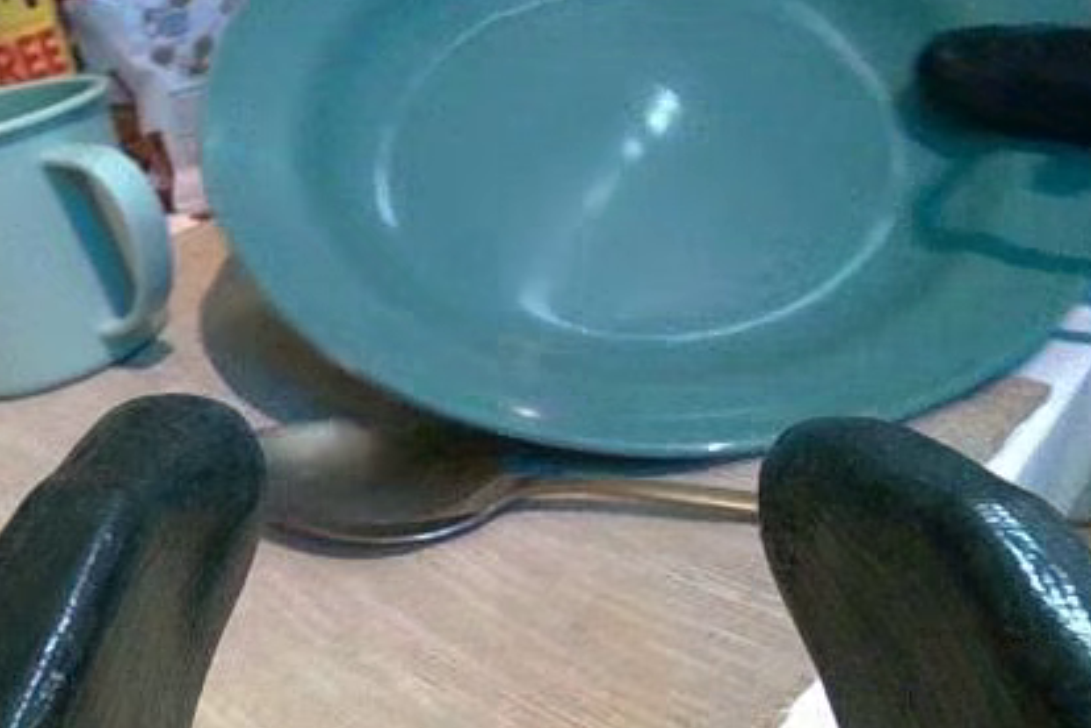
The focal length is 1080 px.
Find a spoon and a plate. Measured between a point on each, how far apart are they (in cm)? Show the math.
Spoon: pixel (404, 484), depth ≈ 22.2 cm
Plate: pixel (575, 149), depth ≈ 29.1 cm
Difference across the image ≈ 9.4 cm
Depth difference = 29.1 − 22.2 = 6.9 cm
Total distance = √(difference across the image² + depth difference²) = √(9.4² + 6.9²) = 11.7 cm
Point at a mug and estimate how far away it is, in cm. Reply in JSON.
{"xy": [19, 233], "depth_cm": 29.8}
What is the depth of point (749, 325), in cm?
25.2
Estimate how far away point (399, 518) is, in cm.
21.3
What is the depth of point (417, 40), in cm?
31.2
